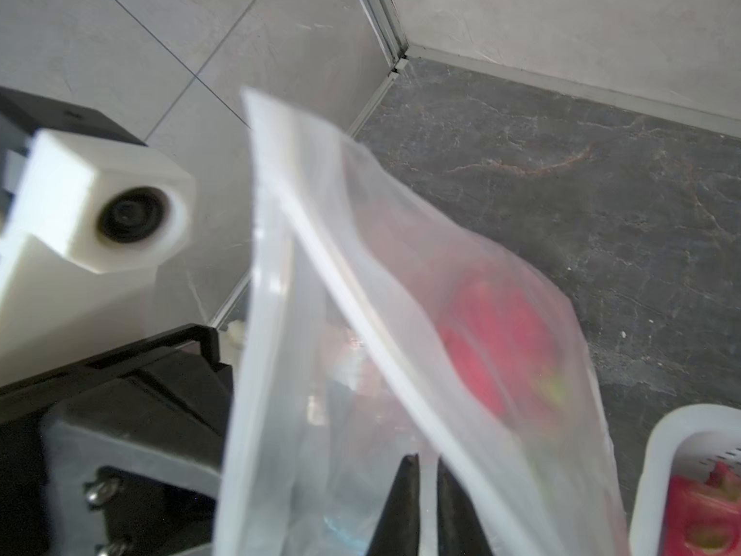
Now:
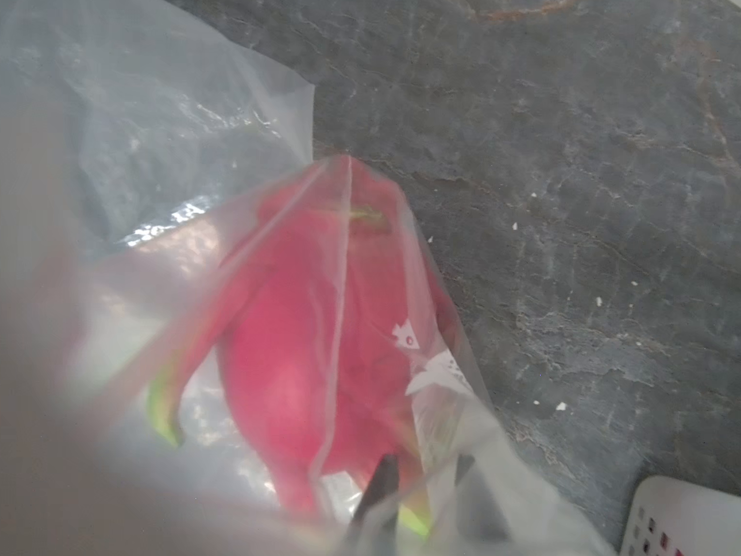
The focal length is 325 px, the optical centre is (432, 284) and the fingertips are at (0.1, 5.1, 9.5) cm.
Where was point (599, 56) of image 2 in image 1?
[608, 181]
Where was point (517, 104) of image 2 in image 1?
[554, 217]
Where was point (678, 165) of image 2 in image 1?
[677, 238]
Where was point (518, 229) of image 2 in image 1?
[560, 291]
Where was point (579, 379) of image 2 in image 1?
[613, 389]
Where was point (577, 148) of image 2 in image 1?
[597, 237]
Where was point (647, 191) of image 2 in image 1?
[653, 258]
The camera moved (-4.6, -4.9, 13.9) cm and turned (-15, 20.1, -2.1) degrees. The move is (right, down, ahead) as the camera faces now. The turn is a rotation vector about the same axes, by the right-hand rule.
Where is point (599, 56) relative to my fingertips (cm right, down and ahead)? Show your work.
In image 1: (608, 181)
Lens distortion: small
Without the rotation = (608, 181) rotated by (15, -20.1, 2.1) degrees = (496, 101)
Parallax in x = 496 − 599 = -103 px
Pixels from centre = 496 − 432 = 64 px
Depth = (focal length × move right − pixels from centre × move ahead) / parallax = (325 × (-4.6) − 64 × 13.9) / (-103) = (-1495 − 889.6) / (-103) = -2384.6 / (-103) = 23.2 cm
Right of the camera ≈ 12.0 cm
Down from the camera ≈ -15.2 cm
Offset = (right, down, depth) − fingertips = (12.0, -15.2, 23.2) − (0.1, 5.1, 9.5) = (11.9, -20.3, 13.7) cm
Between the fingers? no
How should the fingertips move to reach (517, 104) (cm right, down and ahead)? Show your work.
In image 1: (554, 217)
Lens distortion: small
Without the rotation = (554, 217) rotated by (15, -20.1, 2.1) degrees = (443, 131)
Parallax in x = 443 − 517 = -74 px
Pixels from centre = 443 − 432 = 11 px
Depth = (focal length × move right − pixels from centre × move ahead) / parallax = (325 × (-4.6) − 11 × 13.9) / (-74) = (-1495 − 152.9) / (-74) = -1647.9 / (-74) = 22.3 cm
Right of the camera ≈ 5.8 cm
Down from the camera ≈ -11.6 cm
Offset = (right, down, depth) − fingertips = (5.8, -11.6, 22.3) − (0.1, 5.1, 9.5) = (5.7, -16.7, 12.8) cm
Between the fingers? no
